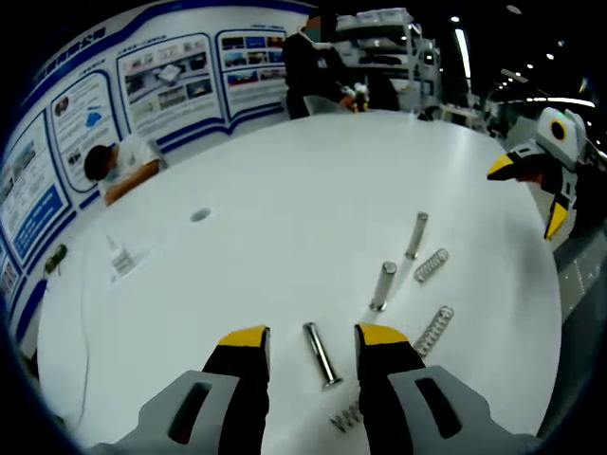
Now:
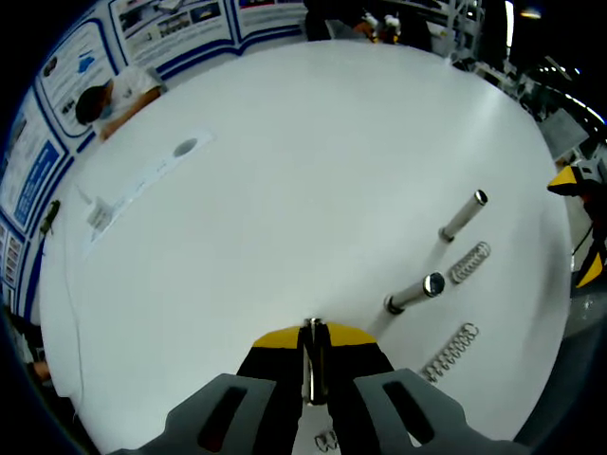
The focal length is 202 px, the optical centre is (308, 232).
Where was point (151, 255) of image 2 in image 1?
[178, 292]
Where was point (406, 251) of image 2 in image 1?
[378, 268]
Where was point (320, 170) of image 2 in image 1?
[309, 226]
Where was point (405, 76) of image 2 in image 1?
[372, 141]
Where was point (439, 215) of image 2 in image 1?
[402, 241]
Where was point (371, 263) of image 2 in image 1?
[353, 280]
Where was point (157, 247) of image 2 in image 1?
[184, 286]
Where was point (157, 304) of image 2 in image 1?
[185, 327]
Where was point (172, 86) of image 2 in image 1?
[172, 161]
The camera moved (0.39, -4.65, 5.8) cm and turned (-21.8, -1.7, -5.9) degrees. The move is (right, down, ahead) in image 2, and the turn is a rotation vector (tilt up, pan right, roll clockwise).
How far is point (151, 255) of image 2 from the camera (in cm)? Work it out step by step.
Match in image 1: (178, 292)
Lens distortion: too large to triangulate
Estimated depth ≈ 15.8 cm
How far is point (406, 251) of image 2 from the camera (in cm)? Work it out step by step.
Match in image 1: (378, 268)
Lens distortion: too large to triangulate
Estimated depth ≈ 14.5 cm
